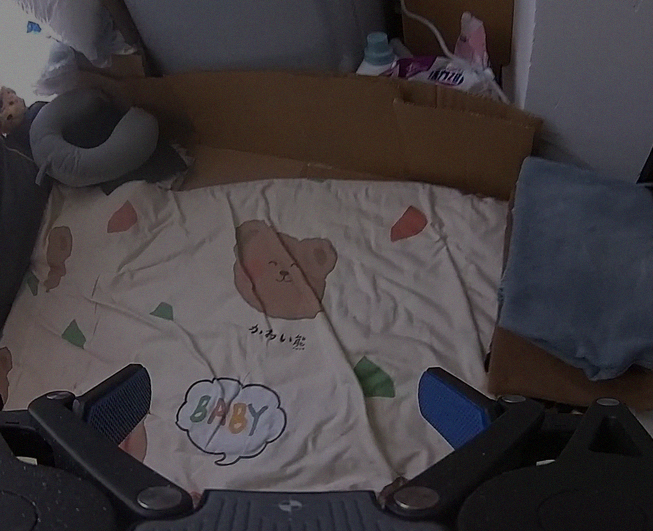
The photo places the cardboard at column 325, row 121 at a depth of 76.7 cm.
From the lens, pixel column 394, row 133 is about 72.2 cm away.
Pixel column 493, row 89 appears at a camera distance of 62.1 cm.
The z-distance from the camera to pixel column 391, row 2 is 80.6 cm.
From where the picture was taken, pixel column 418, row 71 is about 66.6 cm away.
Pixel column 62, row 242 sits 81.3 cm from the camera.
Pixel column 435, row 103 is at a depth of 64.6 cm.
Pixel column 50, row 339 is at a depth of 73.5 cm.
